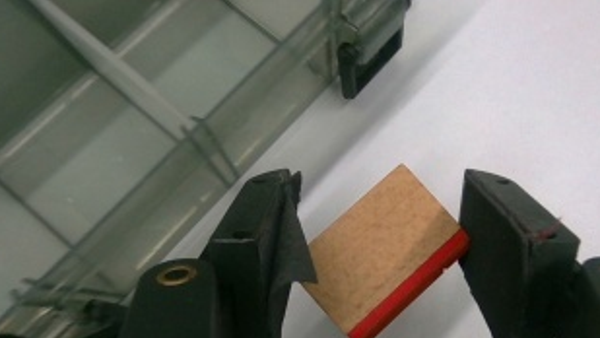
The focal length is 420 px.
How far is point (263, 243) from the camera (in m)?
0.07
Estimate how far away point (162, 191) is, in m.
0.10
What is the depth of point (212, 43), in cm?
14.4
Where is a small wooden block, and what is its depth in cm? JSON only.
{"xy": [385, 243], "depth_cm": 8.6}
